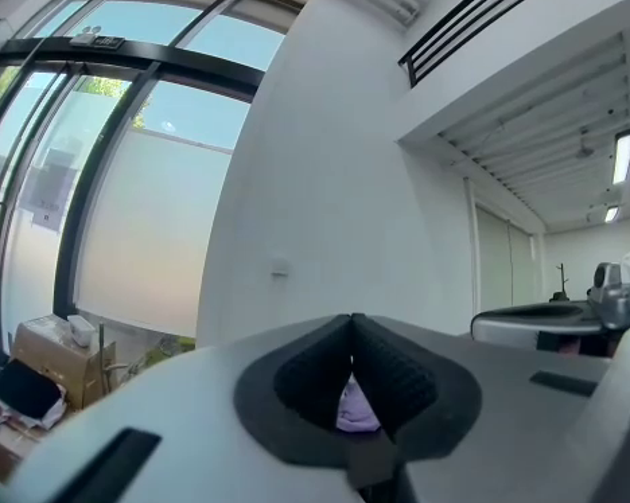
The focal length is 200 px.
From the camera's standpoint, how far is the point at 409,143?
148.6 cm

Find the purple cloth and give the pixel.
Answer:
(356,409)

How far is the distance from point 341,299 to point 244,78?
1784mm

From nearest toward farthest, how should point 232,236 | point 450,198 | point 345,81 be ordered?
1. point 232,236
2. point 345,81
3. point 450,198

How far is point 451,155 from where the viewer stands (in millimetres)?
1672

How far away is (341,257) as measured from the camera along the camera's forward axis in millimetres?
1183

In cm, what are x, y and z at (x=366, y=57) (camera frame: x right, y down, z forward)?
(46.5, -194.5, 143.0)

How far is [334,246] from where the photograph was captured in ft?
3.85

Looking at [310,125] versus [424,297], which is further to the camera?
[424,297]

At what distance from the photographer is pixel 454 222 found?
1675mm

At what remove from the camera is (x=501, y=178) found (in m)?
1.97

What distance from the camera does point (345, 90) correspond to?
128.0cm

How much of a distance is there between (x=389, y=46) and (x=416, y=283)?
2773 mm

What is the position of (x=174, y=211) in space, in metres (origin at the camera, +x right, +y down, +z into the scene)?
(-0.866, -0.213, 1.127)

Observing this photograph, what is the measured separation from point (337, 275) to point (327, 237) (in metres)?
0.22

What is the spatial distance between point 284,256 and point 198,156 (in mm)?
919

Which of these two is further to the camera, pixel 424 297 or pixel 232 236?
pixel 424 297

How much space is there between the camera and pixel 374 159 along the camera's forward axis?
1.34 meters
